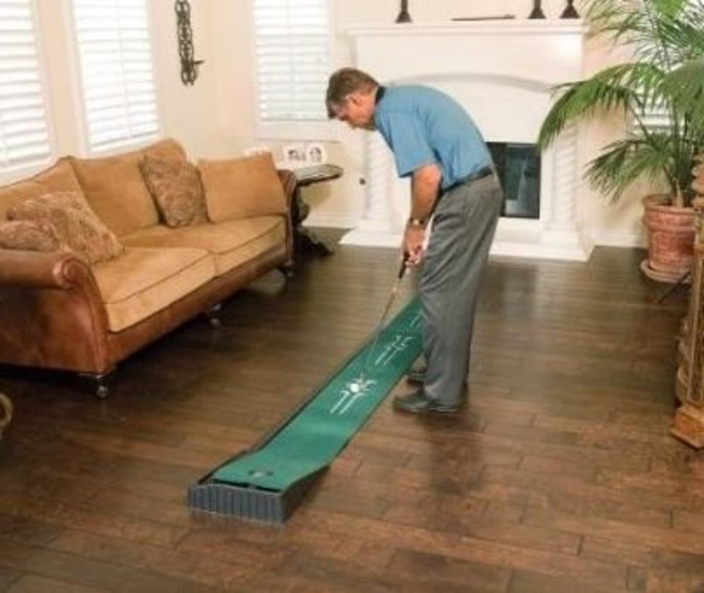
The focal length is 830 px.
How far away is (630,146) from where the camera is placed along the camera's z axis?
5.10 meters

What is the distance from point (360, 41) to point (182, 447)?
3.60 meters

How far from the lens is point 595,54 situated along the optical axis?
217 inches

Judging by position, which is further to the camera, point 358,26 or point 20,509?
point 358,26

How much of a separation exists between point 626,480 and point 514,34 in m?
3.47

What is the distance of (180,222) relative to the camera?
4852 millimetres

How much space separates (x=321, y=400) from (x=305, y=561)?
1.10 meters

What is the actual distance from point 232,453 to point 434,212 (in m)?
1.20

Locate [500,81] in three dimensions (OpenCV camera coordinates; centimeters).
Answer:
(102, -147, 565)

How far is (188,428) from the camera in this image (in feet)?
10.9

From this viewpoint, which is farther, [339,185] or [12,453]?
[339,185]

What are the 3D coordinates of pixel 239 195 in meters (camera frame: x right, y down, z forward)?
(-0.68, -0.61, 4.96)

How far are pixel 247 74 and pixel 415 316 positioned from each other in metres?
2.96

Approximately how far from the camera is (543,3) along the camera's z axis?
5562 millimetres

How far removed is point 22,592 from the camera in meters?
2.36

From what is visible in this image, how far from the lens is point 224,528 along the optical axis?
104 inches

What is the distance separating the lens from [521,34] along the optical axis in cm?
538

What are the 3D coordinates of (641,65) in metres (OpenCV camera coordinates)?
(1.65, -1.32, 4.70)

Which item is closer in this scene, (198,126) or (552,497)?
(552,497)

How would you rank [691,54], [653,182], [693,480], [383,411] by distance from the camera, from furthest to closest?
[653,182]
[691,54]
[383,411]
[693,480]

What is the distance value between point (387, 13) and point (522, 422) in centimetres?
374

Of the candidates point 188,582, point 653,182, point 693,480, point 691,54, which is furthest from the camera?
point 653,182

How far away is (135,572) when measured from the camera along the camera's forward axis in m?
2.43
